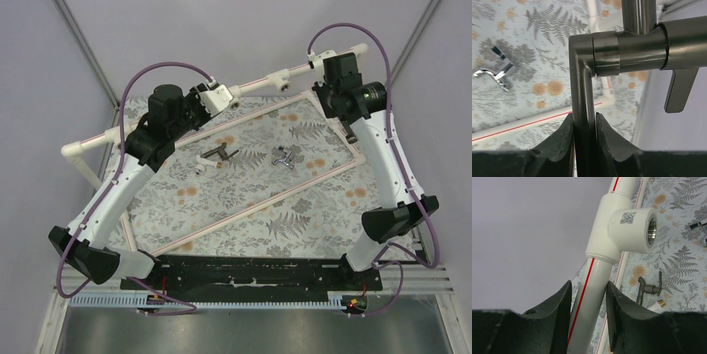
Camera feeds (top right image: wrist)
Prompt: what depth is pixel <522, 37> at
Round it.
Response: Around 43 centimetres.

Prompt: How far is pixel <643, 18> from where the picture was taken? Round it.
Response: Around 11 centimetres.

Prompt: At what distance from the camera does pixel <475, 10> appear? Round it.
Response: Around 39 centimetres.

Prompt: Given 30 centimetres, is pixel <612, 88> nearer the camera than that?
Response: No.

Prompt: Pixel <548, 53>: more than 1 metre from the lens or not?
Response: No.

